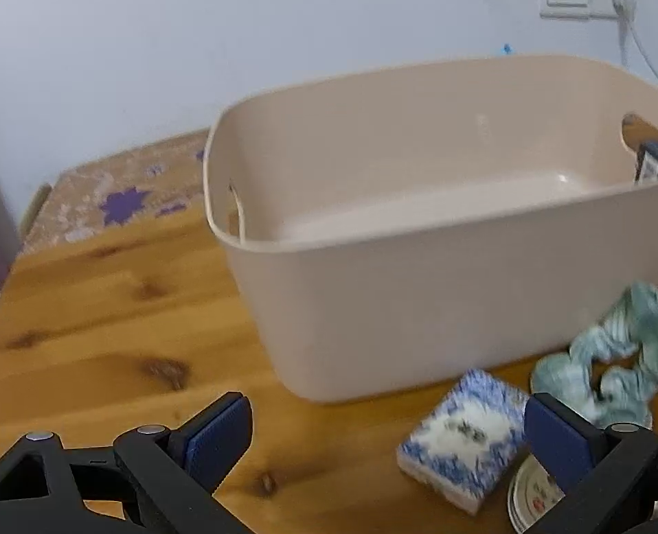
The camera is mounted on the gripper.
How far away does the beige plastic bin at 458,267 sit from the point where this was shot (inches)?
8.1 in
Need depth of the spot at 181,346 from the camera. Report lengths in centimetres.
33.2 cm
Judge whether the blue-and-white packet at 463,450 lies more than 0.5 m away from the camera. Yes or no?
no
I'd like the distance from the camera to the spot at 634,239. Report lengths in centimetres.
21.4 cm
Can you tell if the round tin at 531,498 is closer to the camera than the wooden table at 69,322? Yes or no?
yes
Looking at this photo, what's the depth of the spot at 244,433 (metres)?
0.133 m
